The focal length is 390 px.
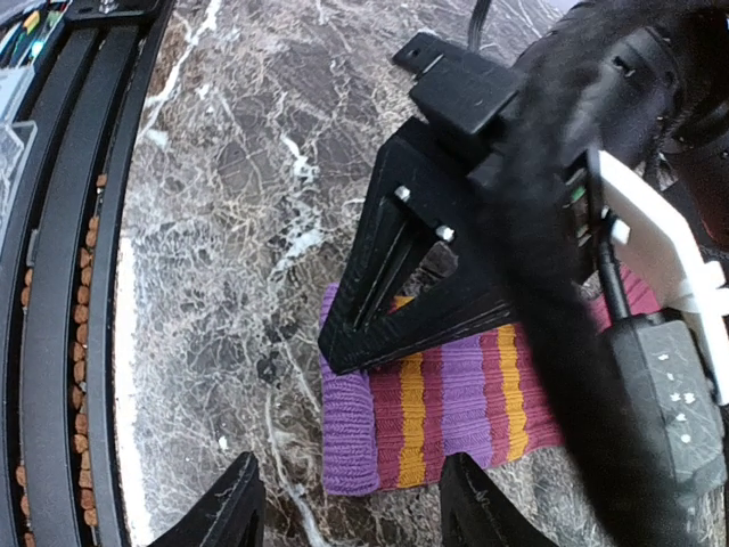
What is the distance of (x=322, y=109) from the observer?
207mm

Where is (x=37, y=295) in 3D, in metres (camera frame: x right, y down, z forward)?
(-0.131, 0.009, 0.124)

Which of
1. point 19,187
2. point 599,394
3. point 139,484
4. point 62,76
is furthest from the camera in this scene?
point 62,76

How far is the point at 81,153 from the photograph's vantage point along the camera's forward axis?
154 mm

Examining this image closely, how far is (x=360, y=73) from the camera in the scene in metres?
0.231

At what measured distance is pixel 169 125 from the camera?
0.174m

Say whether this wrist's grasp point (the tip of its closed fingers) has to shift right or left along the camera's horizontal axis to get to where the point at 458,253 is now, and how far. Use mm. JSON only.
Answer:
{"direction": "right", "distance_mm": 28}

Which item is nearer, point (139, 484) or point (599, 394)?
point (599, 394)

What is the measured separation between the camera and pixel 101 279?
13.7 centimetres

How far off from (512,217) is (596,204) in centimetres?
3.0

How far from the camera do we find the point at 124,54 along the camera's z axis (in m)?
0.184

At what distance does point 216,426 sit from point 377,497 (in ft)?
0.222

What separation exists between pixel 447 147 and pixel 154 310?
0.122 metres

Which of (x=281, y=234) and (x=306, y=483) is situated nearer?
(x=306, y=483)

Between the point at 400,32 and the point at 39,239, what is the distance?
28.5 cm

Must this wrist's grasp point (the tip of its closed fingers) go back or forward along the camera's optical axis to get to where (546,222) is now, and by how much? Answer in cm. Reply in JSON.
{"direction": "back", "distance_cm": 1.9}

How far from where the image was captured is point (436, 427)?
0.146 meters

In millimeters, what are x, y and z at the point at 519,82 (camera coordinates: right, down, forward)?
(38, -44, 76)

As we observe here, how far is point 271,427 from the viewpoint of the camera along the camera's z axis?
5.36 inches

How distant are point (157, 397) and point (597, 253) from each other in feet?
0.509

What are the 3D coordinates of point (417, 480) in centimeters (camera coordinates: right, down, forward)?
(2.5, 8.1, 13.7)

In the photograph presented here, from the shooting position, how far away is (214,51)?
0.205 m

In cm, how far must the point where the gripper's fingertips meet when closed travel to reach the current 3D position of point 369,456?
3.5

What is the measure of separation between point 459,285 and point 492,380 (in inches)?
3.19

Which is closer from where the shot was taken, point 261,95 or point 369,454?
point 369,454

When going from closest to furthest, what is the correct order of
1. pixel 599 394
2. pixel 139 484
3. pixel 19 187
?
1. pixel 599 394
2. pixel 139 484
3. pixel 19 187

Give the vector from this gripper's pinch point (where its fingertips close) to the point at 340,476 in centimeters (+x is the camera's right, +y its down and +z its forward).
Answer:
(-0.5, 1.6, 2.6)
